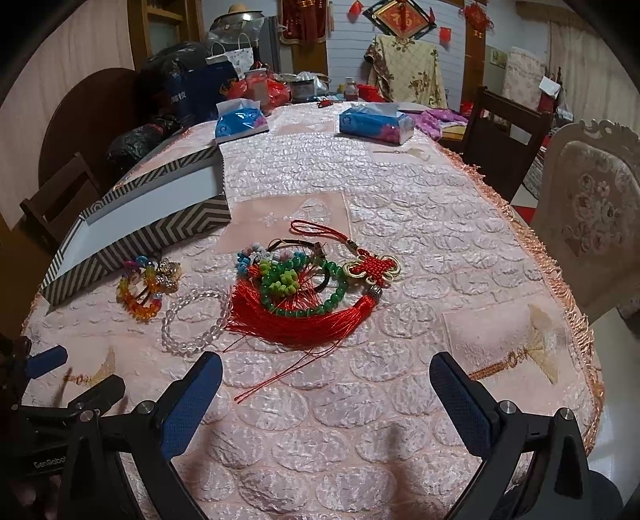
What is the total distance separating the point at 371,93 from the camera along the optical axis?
54.55 inches

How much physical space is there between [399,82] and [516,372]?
10.139ft

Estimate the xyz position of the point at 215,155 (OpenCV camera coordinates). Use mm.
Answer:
(-194, -235, 377)

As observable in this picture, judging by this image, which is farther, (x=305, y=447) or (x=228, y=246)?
(x=228, y=246)

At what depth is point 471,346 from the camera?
5.94 inches

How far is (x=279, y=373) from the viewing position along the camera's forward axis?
5.96 inches

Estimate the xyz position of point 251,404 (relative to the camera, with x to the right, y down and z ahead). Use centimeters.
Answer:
(-4.4, 7.6, 13.8)

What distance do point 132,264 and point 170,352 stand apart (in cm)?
12.8

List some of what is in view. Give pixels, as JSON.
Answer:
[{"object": "clear bead bracelet", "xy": [196, 322]}]

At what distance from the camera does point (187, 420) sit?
0.223ft

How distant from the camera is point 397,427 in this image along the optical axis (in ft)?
0.407

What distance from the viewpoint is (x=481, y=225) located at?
0.783 ft

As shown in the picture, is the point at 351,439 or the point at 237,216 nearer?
the point at 351,439

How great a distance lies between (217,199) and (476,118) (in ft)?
3.405

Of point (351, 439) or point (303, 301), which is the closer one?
point (351, 439)

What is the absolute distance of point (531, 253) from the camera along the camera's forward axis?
0.204 meters

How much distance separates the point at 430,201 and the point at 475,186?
10.8 centimetres

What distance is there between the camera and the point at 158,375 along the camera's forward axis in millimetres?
150
